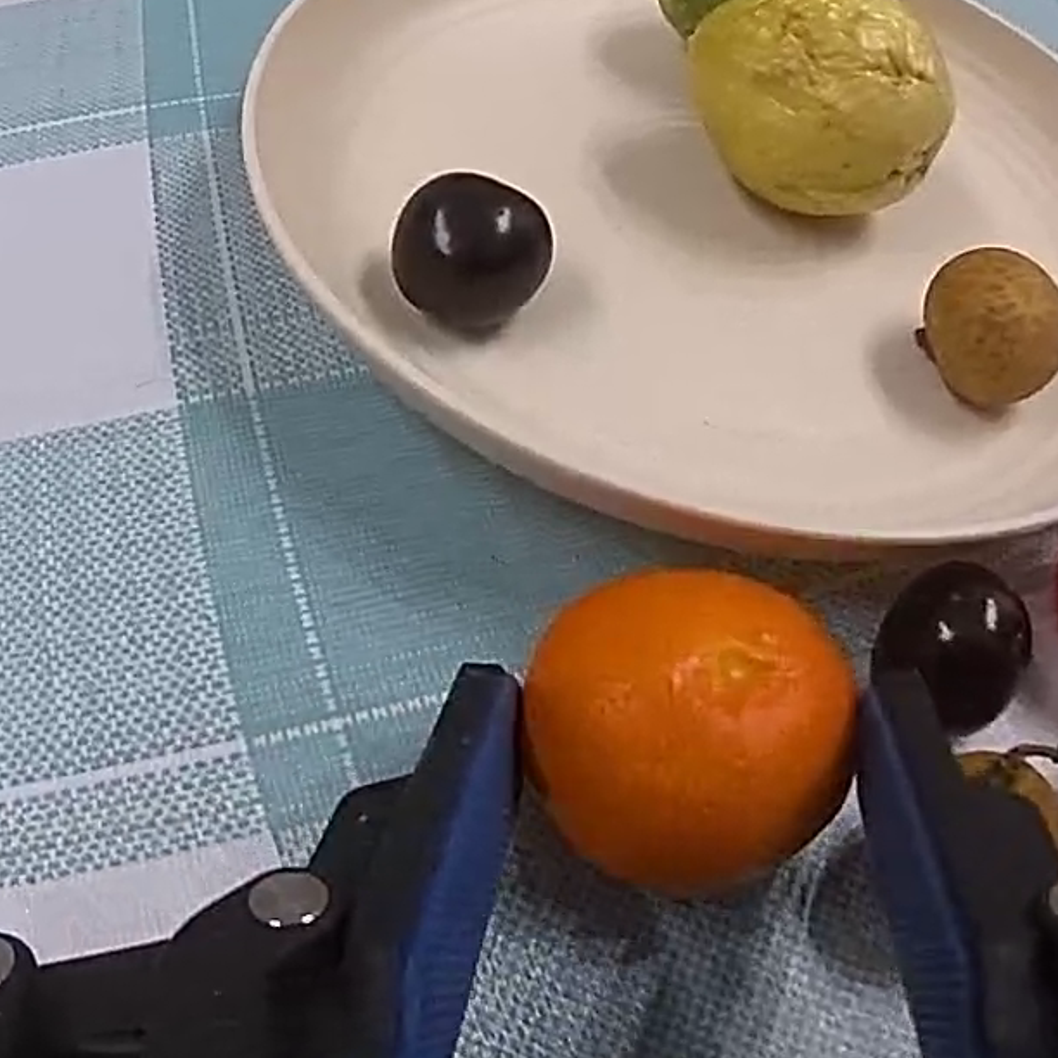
left or right: which way does the brown longan at <996, 329> go to reach the orange at <694, 749>? left
which direction does the orange at <694, 749> need to be dragged to reach the dark plum at <472, 251>, right or left? left
Against the orange at <694, 749> as a reference, what is the depth of the cream plate at <443, 31> relative to the camera? Answer farther or closer. farther
Which side is the brown longan at <996, 329> on compared to the cream plate at <443, 31> in the image, right or left? right
To get the cream plate at <443, 31> to the dark plum at <472, 251>, which way does it have to go in the frame: down or up? down
camera-relative depth of the orange at <694, 749> versus the brown longan at <996, 329>: closer or farther? closer
Does the dark plum at <472, 251> measure less than 0.06 meters in width? yes
Using the orange at <694, 749> as the baseline, is the dark plum at <472, 251> closer to the camera or farther from it? farther
